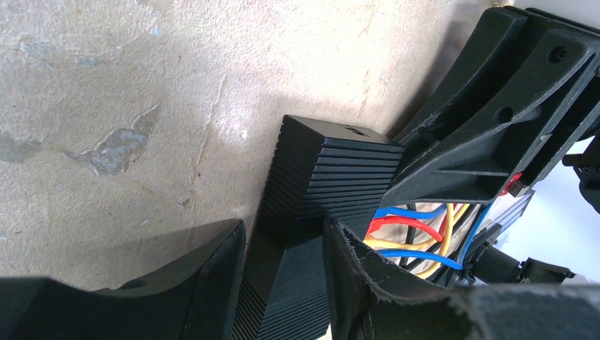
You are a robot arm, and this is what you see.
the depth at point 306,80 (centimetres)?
13.8 centimetres
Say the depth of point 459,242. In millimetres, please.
448 millimetres
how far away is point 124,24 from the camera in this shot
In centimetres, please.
8.6 centimetres
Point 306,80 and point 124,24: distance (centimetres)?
7.4 centimetres
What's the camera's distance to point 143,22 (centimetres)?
8.9 centimetres
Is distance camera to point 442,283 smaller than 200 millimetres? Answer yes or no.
no
